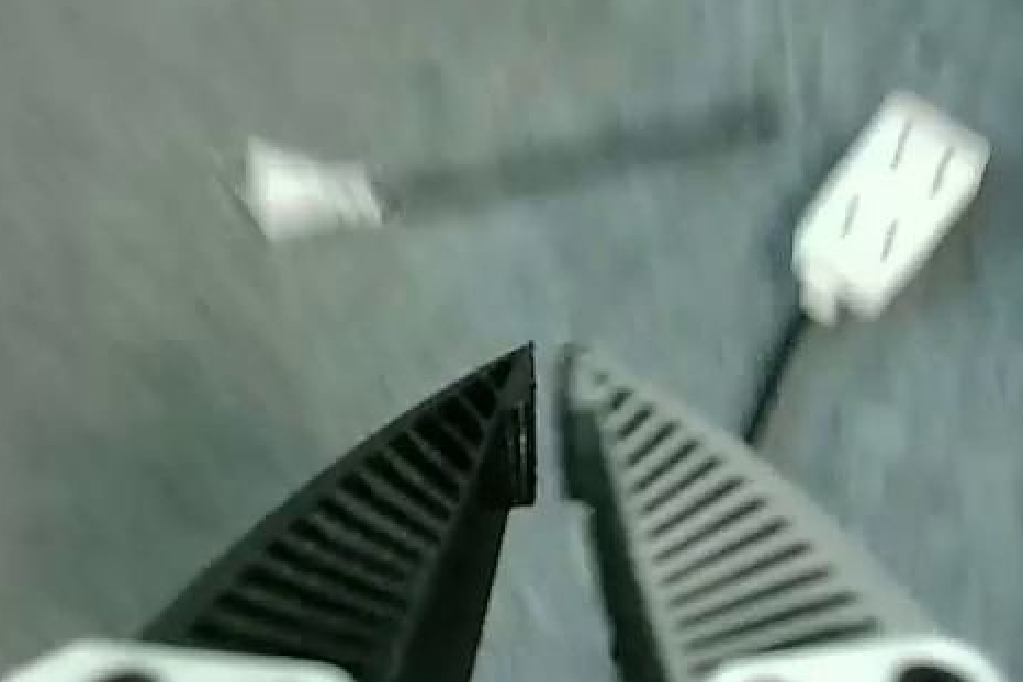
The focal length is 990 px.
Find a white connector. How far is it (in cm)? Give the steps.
Position in the image: (905, 180)
Edges: (830, 178), (929, 251)
Span in pixels = sqrt((929 - 830)^2 + (251 - 178)^2) = 123 px
Real span ≈ 3.1 cm
Depth = focal length * real span / span in pixels = 990 * 3.1 / 123 = 25.0 cm
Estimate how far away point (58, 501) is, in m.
0.361
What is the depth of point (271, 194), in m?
0.337
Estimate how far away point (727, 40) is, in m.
0.290
